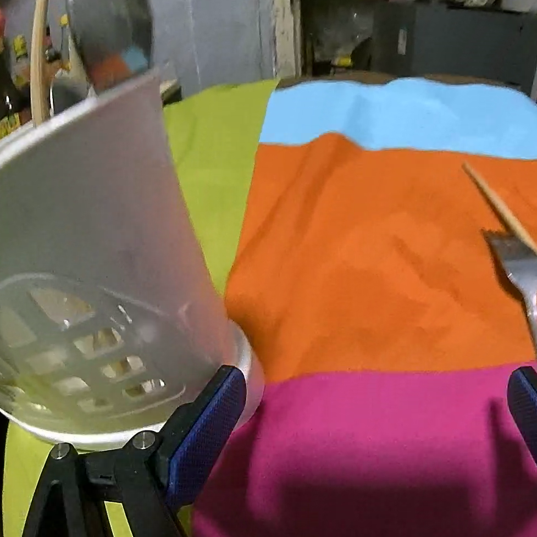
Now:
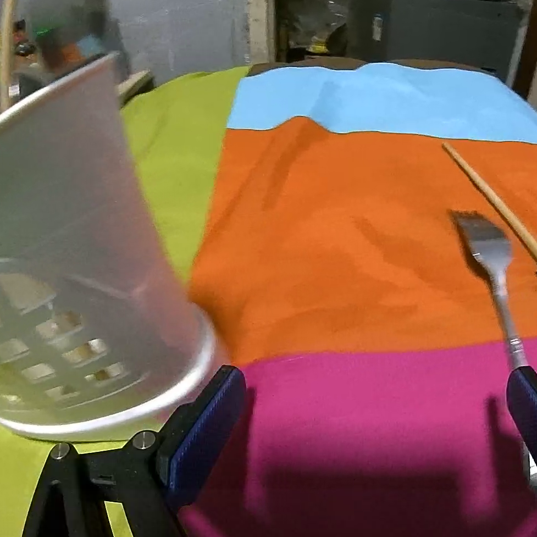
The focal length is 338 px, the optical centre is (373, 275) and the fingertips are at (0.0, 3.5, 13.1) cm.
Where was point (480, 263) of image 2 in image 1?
[514, 284]
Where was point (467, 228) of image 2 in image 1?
[500, 248]
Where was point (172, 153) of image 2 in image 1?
[204, 167]
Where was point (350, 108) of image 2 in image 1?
[382, 123]
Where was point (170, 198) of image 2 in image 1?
[202, 213]
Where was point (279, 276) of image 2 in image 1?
[315, 294]
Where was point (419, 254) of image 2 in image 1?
[452, 274]
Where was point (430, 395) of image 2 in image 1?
[460, 414]
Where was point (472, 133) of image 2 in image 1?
[502, 150]
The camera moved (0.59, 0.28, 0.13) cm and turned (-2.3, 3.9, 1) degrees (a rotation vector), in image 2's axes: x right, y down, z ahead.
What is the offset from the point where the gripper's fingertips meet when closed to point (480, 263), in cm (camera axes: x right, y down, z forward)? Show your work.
In image 1: (514, 284)
Lens distortion: small
Without the rotation = (514, 284) rotated by (2.3, -3.9, -1) degrees = (488, 268)
Disparity in x = 488 - 480 = 8 px, too small to triangulate
Depth ≈ 16.8 cm
Right of the camera ≈ 5.5 cm
Down from the camera ≈ -0.6 cm
From the fingertips = (right, down, depth) - fingertips = (5.5, -0.6, 16.8) - (0.0, 3.5, 13.1) = (5.5, -4.1, 3.7) cm
If I closed now, would that point be between the fingertips? no
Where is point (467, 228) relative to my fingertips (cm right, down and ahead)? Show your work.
In image 1: (500, 248)
Lens distortion: small
Without the rotation = (500, 248) rotated by (2.3, -3.9, -1) degrees = (474, 233)
Disparity in x = 474 - 467 = 7 px, too small to triangulate
Depth ≈ 18.4 cm
Right of the camera ≈ 5.3 cm
Down from the camera ≈ -2.6 cm
From the fingertips = (right, down, depth) - fingertips = (5.3, -2.6, 18.4) - (0.0, 3.5, 13.1) = (5.3, -6.1, 5.3) cm
If I closed now, would that point be between the fingertips? no
